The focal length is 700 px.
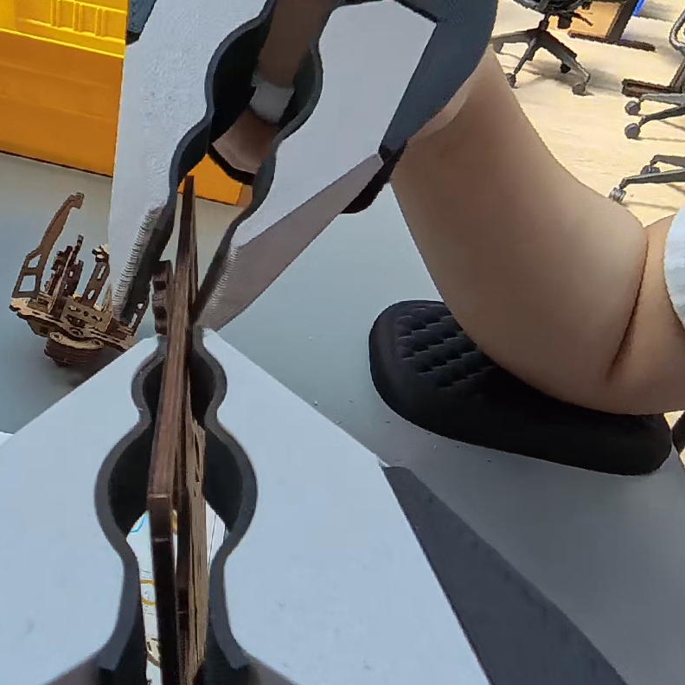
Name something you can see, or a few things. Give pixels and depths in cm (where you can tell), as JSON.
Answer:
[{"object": "small assembled wooden model", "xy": [67, 322], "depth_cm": 36.9}, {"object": "thin laser-cut wooden parts sheet", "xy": [177, 478]}]

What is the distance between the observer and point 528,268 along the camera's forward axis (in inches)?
14.78

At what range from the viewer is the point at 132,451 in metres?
0.10

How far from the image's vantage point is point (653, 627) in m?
0.37

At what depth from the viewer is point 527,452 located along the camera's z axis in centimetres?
44.2

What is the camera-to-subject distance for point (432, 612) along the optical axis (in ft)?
0.25

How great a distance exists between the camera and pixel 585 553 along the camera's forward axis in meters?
0.39

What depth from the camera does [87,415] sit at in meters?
0.10
